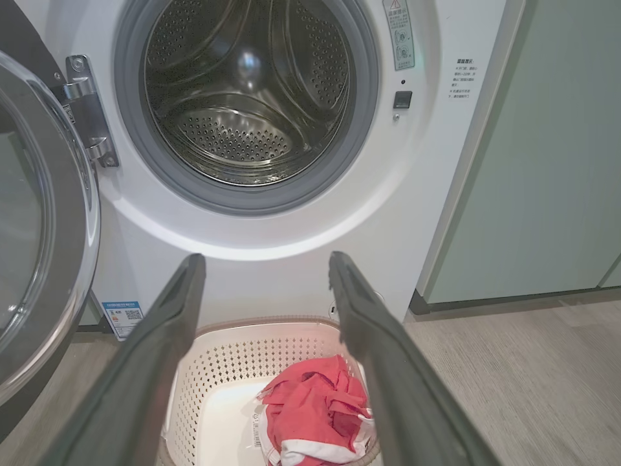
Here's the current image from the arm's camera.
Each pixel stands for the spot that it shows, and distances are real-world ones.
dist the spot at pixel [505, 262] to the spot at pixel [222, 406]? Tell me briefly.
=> Roughly 597mm.
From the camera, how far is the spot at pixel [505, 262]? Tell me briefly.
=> Somewhere near 654mm.
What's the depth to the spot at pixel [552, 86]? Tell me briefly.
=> About 447mm.
